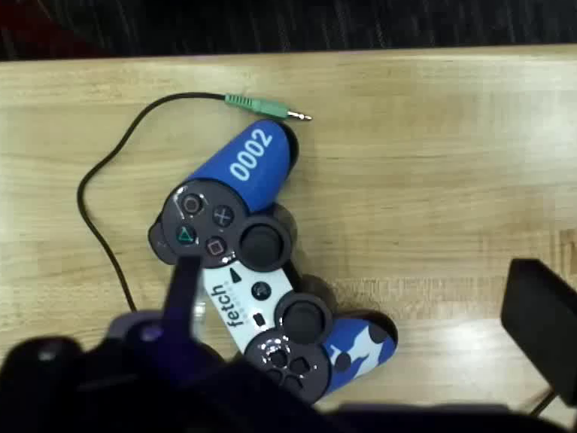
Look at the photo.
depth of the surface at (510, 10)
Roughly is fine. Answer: 125 centimeters
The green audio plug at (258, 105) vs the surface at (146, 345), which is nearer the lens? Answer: the surface at (146, 345)
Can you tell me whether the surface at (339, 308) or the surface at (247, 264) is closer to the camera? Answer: the surface at (247, 264)
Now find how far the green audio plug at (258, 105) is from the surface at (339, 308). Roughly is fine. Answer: 13 centimeters
